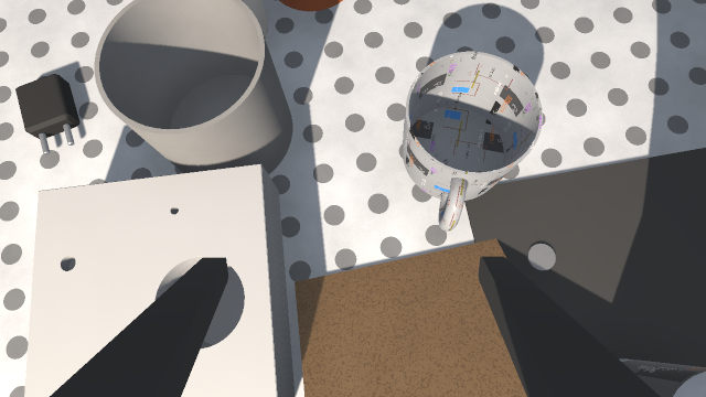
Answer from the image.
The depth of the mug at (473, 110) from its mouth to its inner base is 0.07 m.
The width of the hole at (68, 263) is 0.01 m.
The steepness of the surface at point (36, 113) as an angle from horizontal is 0 degrees.
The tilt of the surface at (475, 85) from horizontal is 87 degrees.
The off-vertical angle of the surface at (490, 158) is 90 degrees.
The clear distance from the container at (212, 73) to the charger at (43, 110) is 0.07 m.
